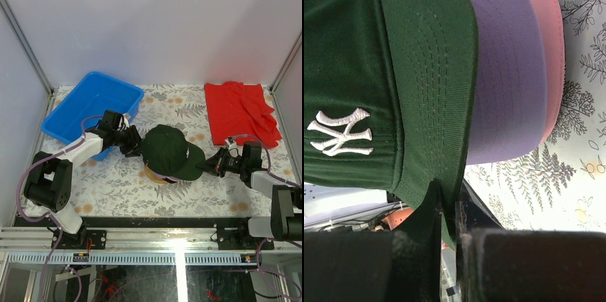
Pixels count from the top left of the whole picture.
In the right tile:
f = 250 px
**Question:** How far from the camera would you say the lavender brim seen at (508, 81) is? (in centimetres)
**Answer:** 14 centimetres

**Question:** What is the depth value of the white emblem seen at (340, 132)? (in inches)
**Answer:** 6 inches

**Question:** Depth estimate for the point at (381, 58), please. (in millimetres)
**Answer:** 138 millimetres

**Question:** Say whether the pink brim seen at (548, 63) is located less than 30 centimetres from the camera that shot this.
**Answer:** yes

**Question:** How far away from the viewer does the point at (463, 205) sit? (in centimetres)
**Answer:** 10 centimetres

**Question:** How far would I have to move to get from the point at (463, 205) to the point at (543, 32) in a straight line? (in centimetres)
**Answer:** 11 centimetres

